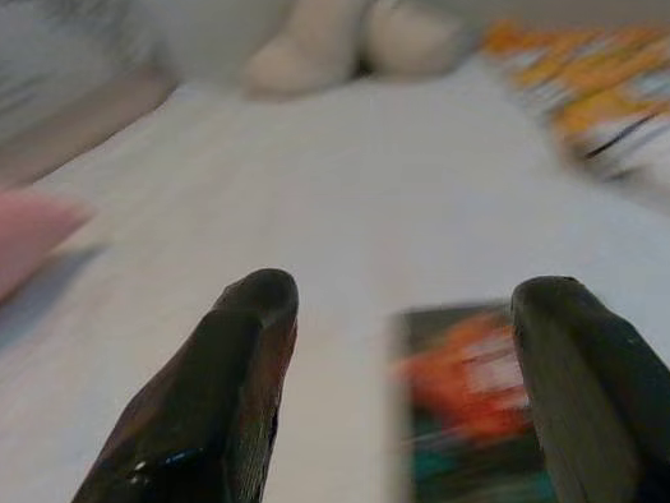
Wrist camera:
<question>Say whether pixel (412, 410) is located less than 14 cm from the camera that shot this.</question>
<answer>no</answer>
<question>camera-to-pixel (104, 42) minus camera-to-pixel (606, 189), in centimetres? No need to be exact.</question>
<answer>55</answer>
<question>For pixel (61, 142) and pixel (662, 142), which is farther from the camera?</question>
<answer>pixel (61, 142)</answer>
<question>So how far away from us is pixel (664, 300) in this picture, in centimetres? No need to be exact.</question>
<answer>37</answer>
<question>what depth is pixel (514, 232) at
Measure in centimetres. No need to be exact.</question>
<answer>48</answer>
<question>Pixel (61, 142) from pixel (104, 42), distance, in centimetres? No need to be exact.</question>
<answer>29</answer>
